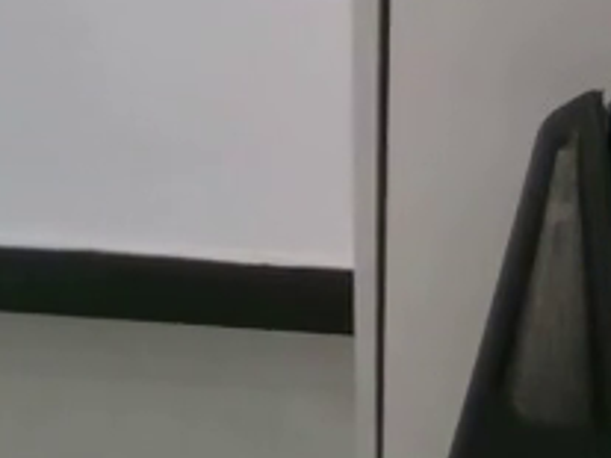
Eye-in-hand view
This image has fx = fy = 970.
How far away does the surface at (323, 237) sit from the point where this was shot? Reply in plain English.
It's about 0.75 m away.
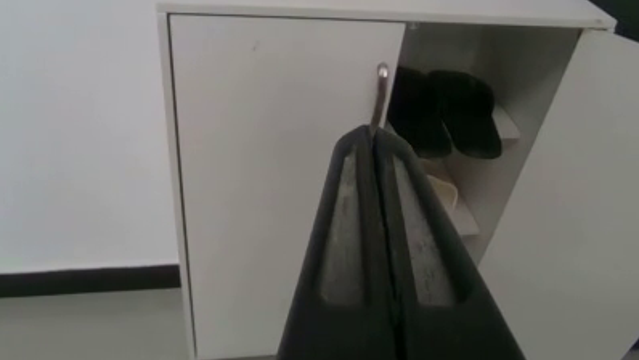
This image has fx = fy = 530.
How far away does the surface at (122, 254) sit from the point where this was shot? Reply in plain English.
It's about 1.07 m away.
